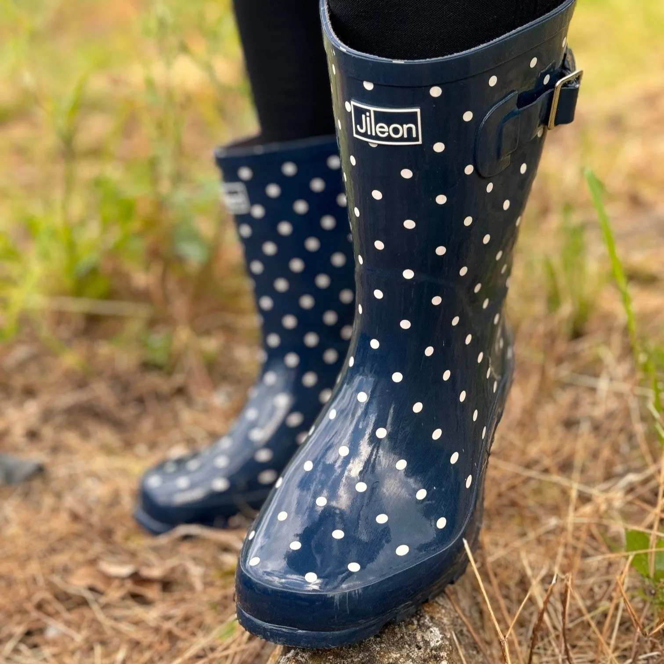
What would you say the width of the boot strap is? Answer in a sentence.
It's about 27 mm across.
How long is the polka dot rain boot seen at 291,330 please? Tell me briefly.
299 mm or so.
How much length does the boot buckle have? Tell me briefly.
close to 36 mm
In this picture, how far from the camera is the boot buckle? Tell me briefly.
740 mm, roughly.
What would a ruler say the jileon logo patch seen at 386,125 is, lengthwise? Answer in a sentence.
It comes to about 38 mm.
